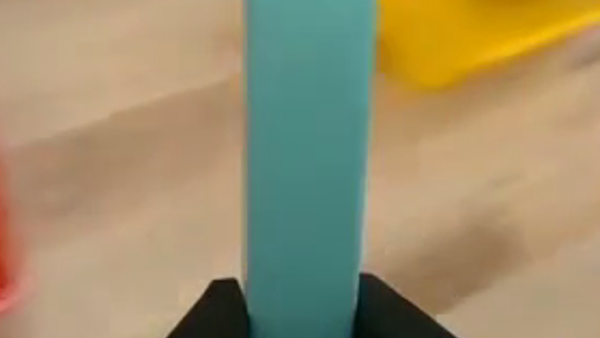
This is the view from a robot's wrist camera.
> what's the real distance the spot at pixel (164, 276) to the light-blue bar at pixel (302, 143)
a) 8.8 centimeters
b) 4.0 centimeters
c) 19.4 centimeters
c)
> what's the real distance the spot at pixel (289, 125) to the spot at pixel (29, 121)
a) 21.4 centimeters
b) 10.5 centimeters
a)
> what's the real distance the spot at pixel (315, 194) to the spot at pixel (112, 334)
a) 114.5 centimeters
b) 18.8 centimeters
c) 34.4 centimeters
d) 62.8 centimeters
b)
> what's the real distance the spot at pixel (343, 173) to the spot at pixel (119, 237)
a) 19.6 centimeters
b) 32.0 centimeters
a)
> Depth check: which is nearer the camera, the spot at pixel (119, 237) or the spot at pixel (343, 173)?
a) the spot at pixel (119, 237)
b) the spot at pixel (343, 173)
b)
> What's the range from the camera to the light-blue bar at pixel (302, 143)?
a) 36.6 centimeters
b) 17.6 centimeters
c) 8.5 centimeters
c)
